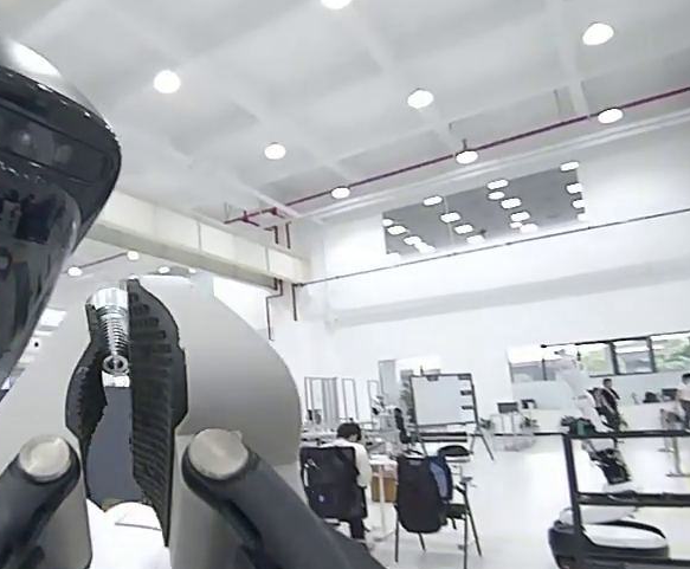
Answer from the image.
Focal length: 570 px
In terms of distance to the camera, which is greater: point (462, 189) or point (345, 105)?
Point (462, 189)
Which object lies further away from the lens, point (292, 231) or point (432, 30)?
Point (292, 231)
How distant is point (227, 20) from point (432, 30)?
1.82 m
